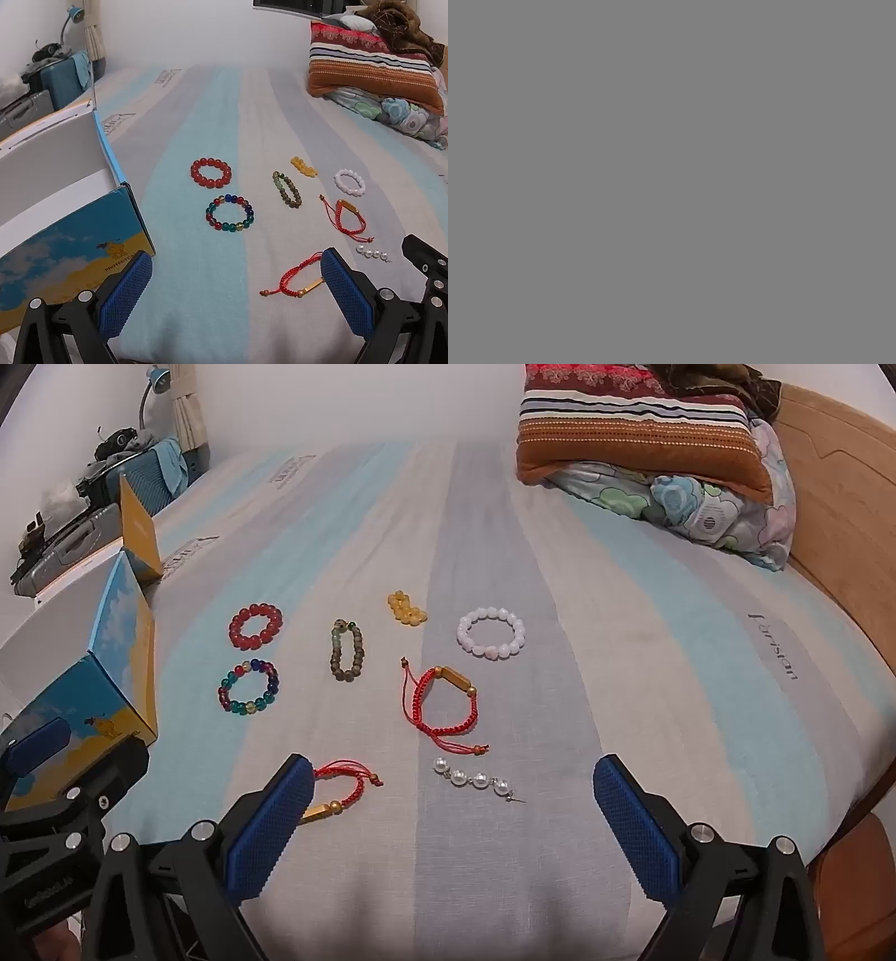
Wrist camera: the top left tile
> Can you tell how far the striped bed sheet at column 203, row 295 is from the camera, in centimetres? Use a full sentence.
The striped bed sheet at column 203, row 295 appears at a camera distance of 19.7 cm.
> Looking at this photo, what's the depth of pixel column 405, row 112, in centimetres? Use a full sentence.
In this image, the depth of pixel column 405, row 112 is roughly 57.2 cm.
> which is deeper pixel column 131, row 239 or pixel column 337, row 178
Use a full sentence.
Of pixel column 131, row 239 and pixel column 337, row 178, the more distant from the viewpoint is pixel column 337, row 178.
